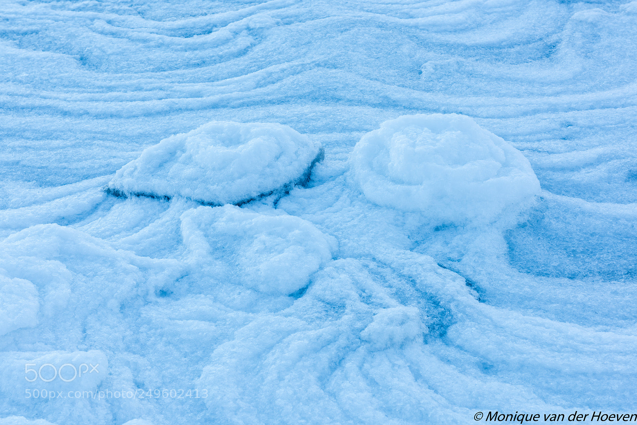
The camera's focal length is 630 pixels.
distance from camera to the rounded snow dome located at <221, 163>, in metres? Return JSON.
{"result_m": 1.372}
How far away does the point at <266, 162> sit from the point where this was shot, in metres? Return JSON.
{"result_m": 1.398}
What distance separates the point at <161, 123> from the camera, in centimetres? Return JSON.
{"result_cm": 175.1}
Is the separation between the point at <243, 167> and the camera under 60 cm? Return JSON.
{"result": false}
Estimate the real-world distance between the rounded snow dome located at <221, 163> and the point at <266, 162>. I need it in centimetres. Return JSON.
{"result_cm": 10.1}
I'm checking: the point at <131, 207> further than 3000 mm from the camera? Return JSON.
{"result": false}
